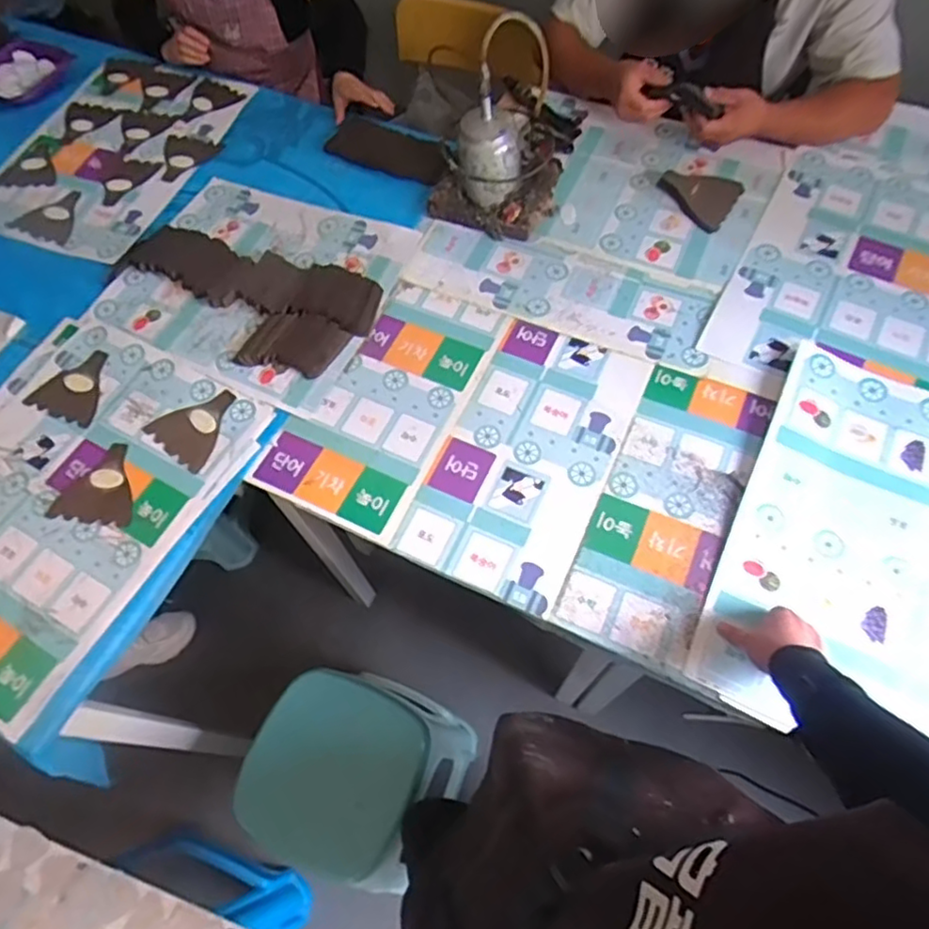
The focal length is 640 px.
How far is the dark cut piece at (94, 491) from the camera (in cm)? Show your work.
Edge pixels: (46, 513), (132, 513)
Real span ≈ 12.3 cm
Span in the image = 132 − 46 = 86 px
Distance = focal length × real span ÷ span in the image = 640 × 12.3 ÷ 86 = 91.5 cm
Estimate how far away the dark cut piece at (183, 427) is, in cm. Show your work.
Edge pixels: (226, 389), (167, 455)
Real span ≈ 13.0 cm
Span in the image = √((226 − 167)² + (455 − 389)²) = 89 px
Distance = focal length × real span ÷ span in the image = 640 × 13.0 ÷ 89 = 93.5 cm
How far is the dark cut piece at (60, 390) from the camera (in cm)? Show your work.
Edge pixels: (95, 350), (68, 423)
Real span ≈ 12.0 cm
Span in the image = √((95 − 68)² + (423 − 350)²) = 78 px
Distance = focal length × real span ÷ span in the image = 640 × 12.0 ÷ 78 = 98.5 cm
